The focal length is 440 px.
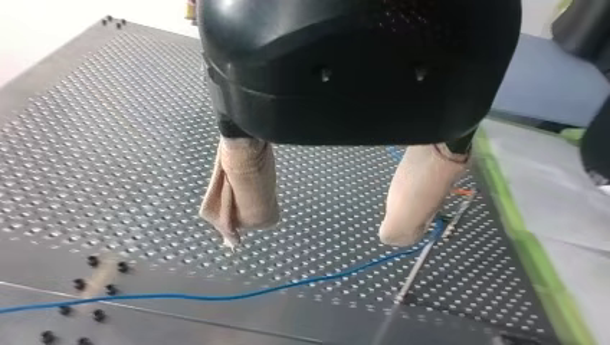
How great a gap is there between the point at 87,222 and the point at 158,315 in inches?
5.95

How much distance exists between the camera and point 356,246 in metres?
0.564

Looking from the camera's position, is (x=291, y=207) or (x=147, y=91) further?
(x=147, y=91)

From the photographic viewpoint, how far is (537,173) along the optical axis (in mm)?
866

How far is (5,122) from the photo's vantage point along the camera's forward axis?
0.590m

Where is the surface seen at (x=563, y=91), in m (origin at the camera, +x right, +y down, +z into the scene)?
(0.681, -0.255, 1.180)

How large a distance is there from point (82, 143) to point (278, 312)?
36.4cm

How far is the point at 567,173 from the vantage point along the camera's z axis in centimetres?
90.4

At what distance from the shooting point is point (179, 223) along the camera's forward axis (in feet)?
1.710

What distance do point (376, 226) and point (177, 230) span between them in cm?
26.4

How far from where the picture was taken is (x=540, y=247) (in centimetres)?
65.9

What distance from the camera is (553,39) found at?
144.1cm

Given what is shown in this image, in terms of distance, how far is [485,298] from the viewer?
543mm

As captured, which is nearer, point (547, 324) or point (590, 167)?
point (547, 324)

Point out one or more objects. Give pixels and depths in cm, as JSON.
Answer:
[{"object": "post", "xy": [416, 269], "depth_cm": 48.0}]

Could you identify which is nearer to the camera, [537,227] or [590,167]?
[537,227]

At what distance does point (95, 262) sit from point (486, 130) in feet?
2.734

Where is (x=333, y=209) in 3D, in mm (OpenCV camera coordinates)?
(32, 32, 614)
